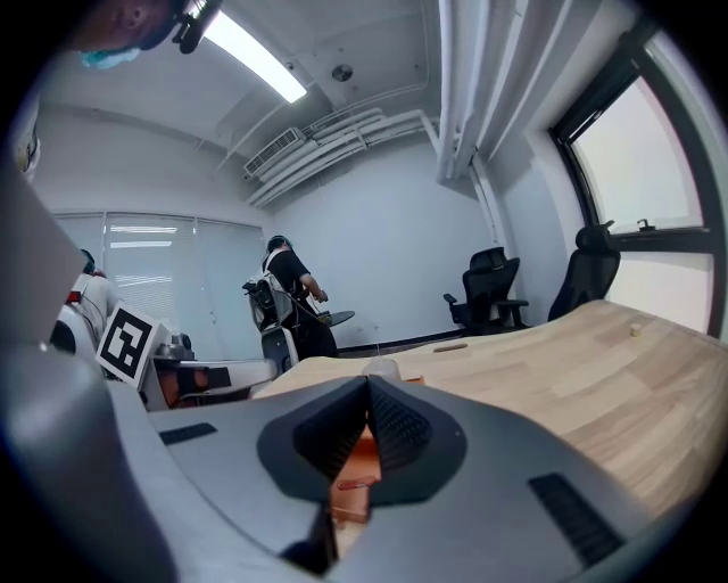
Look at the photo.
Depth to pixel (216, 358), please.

Approximately 148.3 cm.

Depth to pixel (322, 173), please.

Approximately 230.8 cm.

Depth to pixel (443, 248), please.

Approximately 195.7 cm.

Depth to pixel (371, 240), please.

Approximately 221.7 cm.

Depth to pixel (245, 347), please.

Approximately 184.1 cm.

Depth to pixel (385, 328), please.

Approximately 234.1 cm.

